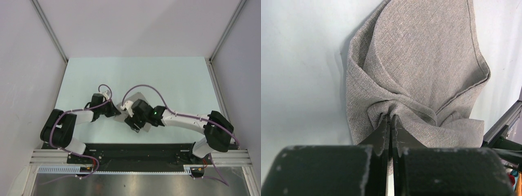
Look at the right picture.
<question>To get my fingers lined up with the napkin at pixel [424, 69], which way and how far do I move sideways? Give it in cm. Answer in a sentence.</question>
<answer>With respect to the gripper tips, the lateral displacement of the napkin at pixel [424, 69] is 3.8 centimeters to the right.</answer>
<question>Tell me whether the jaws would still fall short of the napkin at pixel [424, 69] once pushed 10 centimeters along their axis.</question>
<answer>No</answer>
